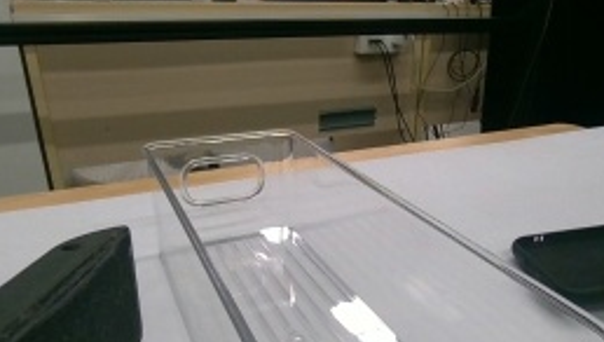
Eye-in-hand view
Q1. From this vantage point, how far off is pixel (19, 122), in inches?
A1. 51.2 inches or so.

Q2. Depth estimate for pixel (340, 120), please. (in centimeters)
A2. 171.3 centimeters, roughly.

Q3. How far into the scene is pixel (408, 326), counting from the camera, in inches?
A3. Its depth is about 9.6 inches.

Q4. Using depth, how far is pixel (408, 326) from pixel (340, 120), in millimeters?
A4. 1492 millimeters or so.

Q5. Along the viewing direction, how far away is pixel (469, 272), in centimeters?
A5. It's 19.4 centimeters away.

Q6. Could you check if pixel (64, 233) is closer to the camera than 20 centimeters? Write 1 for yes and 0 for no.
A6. 0

